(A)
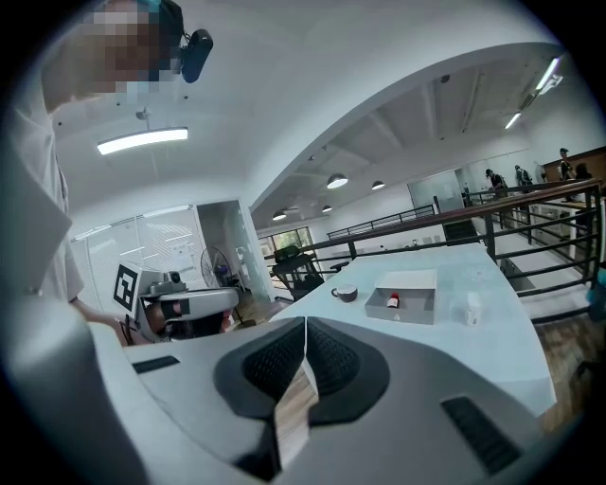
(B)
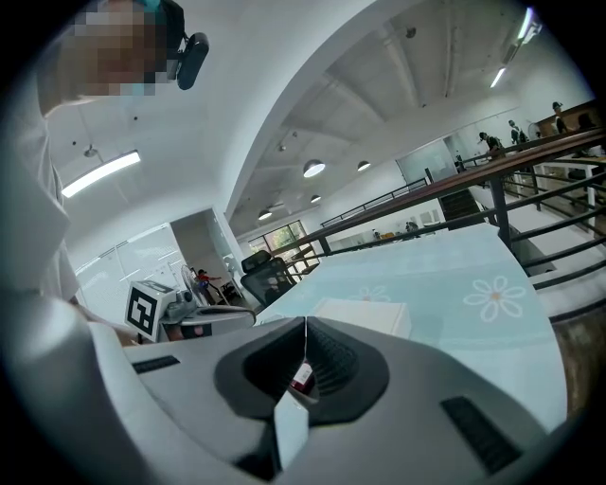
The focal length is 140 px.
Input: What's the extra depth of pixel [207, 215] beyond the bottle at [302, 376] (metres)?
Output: 2.68 m
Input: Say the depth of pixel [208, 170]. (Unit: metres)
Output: 2.52 m
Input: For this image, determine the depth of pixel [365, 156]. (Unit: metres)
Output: 5.23 m
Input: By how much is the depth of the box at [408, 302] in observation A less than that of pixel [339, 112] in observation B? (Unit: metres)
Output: 2.56 m
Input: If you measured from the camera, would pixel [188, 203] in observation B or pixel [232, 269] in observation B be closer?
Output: pixel [188, 203] in observation B
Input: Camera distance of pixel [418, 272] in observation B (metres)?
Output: 0.42 m
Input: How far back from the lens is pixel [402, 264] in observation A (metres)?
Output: 0.84 m
